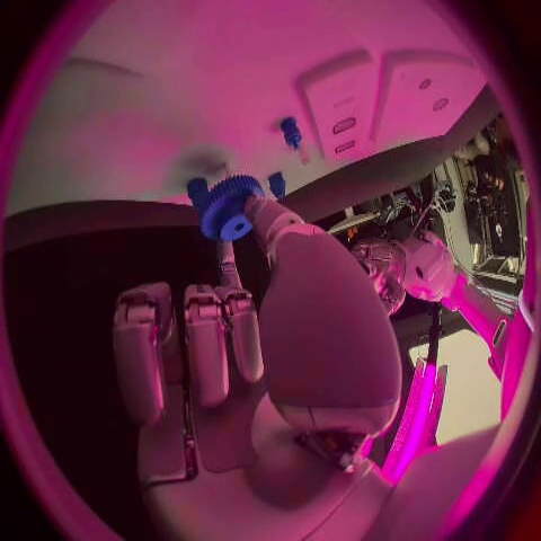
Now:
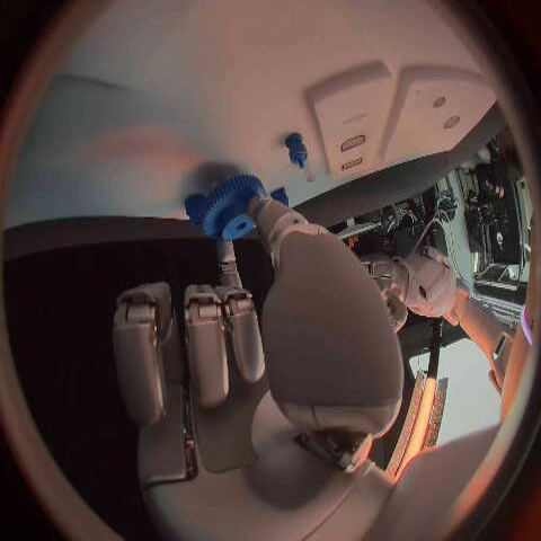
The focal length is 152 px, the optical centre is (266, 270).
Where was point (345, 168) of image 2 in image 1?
[338, 151]
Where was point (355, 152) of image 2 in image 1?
[347, 135]
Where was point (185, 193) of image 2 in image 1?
[187, 178]
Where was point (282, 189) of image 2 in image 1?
[279, 174]
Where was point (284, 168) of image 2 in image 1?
[280, 150]
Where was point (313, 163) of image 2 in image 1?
[308, 146]
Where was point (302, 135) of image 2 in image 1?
[296, 119]
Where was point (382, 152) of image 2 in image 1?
[373, 135]
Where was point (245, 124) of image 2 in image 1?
[243, 109]
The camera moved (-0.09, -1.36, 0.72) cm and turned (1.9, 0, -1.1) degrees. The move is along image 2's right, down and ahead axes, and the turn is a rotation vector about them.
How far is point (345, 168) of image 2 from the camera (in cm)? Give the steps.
Match in image 1: (338, 151)
Lens distortion: too large to triangulate
Depth by eye ~ 14.6 cm
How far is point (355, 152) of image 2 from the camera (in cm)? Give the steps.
Match in image 1: (347, 135)
Lens distortion: too large to triangulate
Depth by eye ~ 11.8 cm
